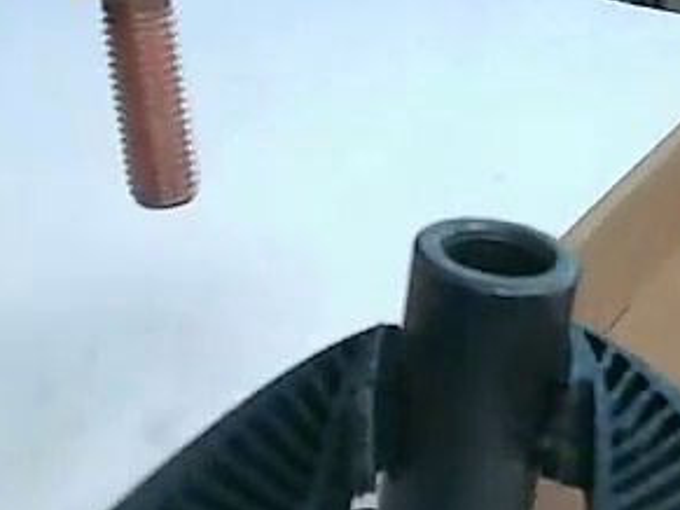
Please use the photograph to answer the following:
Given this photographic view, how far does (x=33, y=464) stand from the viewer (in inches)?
11.22

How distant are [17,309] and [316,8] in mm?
245

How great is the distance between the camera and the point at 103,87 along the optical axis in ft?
1.54

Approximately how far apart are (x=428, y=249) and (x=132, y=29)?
5.0cm

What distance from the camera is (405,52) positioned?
46.9cm

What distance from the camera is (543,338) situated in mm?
112

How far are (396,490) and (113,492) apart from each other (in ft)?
0.53

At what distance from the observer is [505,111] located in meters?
0.41

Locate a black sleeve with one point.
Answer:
(484, 375)

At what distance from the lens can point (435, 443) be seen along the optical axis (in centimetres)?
12.0

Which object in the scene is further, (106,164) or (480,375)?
(106,164)

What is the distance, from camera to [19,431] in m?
0.30

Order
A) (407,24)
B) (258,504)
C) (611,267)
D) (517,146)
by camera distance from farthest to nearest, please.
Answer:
(407,24)
(517,146)
(611,267)
(258,504)

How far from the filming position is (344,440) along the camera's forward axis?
0.362 ft

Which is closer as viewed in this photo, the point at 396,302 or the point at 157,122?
the point at 157,122

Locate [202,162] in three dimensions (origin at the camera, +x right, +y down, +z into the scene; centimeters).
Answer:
(-5.1, -3.5, 40.7)

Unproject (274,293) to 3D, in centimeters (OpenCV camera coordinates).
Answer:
(-2.0, 1.2, 33.2)

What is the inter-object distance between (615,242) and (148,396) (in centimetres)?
13.4
